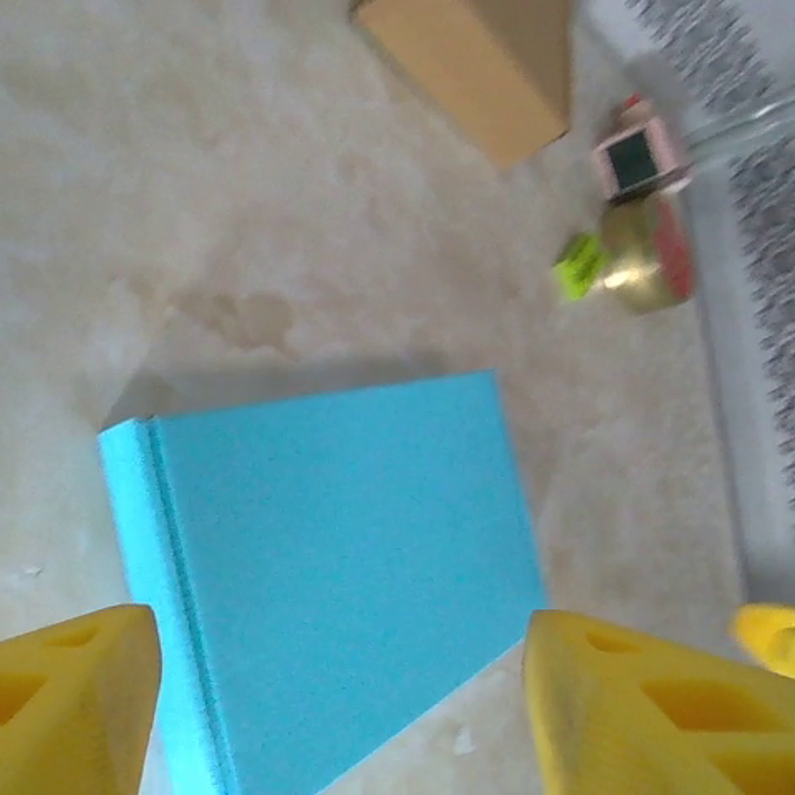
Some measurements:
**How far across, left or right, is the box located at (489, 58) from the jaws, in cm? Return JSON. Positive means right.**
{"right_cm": 8.4}

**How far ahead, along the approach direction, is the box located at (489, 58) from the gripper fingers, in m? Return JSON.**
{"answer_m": 0.350}

